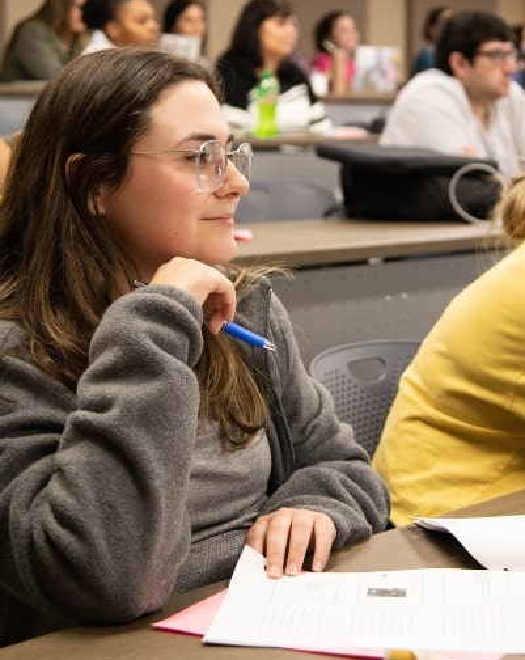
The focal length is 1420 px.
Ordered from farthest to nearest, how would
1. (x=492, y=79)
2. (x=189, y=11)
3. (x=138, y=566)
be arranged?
(x=189, y=11) → (x=492, y=79) → (x=138, y=566)

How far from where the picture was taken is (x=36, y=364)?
1.38 m

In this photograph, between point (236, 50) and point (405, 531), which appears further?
point (236, 50)

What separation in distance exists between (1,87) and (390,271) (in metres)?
3.56

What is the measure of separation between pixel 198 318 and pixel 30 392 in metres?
0.17

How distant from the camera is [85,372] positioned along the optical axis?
1311mm

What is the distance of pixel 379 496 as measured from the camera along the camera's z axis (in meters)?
1.64

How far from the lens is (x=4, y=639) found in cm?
142

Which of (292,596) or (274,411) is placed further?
(274,411)

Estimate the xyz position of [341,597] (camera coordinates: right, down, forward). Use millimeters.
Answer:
(71, 239, 1288)

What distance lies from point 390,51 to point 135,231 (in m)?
7.74

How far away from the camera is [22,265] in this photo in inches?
58.5

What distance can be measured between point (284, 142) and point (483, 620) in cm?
446

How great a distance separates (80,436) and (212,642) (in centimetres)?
22

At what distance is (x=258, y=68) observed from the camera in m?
6.83

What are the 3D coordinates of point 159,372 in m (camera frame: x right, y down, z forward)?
(-0.09, 0.04, 1.28)

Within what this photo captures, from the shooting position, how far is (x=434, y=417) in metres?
1.95

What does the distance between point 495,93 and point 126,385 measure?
395 cm

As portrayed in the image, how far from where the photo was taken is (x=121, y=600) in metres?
1.23

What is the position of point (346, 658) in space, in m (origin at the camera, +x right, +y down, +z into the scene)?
(0.07, 0.26, 1.14)

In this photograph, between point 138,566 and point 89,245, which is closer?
point 138,566

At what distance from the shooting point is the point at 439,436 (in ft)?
6.38

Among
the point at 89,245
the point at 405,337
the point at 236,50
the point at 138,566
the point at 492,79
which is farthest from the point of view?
the point at 236,50
